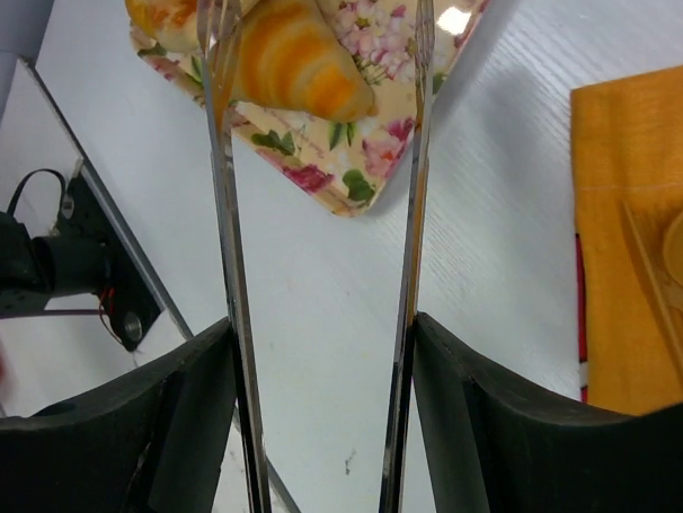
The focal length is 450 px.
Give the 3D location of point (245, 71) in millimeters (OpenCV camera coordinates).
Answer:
(-60, -115, 278)

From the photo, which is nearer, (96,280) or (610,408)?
(610,408)

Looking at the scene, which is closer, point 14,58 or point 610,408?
point 610,408

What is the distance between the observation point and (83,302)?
1.714ft

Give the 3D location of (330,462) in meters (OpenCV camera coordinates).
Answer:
(-0.008, 0.155, 0.331)

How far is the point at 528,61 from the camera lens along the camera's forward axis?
227mm

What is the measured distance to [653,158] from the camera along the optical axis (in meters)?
0.191

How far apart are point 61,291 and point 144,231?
0.094 meters

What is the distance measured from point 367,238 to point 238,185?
0.126 meters

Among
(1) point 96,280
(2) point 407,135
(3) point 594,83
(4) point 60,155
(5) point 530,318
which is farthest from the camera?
(4) point 60,155

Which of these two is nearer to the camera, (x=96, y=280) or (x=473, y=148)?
(x=473, y=148)

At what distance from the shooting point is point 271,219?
34.0 cm

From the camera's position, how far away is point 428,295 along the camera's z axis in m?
0.273

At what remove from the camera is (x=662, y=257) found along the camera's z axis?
0.637 feet

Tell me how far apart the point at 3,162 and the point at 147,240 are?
0.331 metres

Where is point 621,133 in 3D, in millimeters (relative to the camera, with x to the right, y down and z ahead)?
(124, -54, 195)

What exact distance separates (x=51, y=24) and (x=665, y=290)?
2.055 ft

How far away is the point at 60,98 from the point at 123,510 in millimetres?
564

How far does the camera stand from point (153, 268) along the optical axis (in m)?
0.434

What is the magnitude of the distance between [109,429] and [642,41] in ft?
0.815

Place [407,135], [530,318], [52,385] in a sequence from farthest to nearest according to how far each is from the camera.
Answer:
[52,385]
[407,135]
[530,318]

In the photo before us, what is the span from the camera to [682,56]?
0.191 meters

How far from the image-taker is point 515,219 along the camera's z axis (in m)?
0.239
